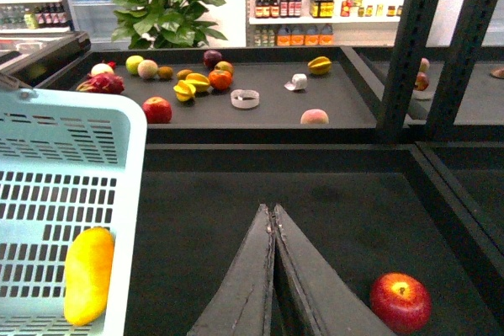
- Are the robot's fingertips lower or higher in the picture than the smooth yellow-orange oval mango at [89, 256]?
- Higher
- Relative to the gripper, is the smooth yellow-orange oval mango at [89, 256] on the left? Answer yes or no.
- Yes
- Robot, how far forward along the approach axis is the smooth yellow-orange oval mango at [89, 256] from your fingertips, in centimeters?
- ~20.4 cm
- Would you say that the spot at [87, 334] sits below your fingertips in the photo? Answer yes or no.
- Yes
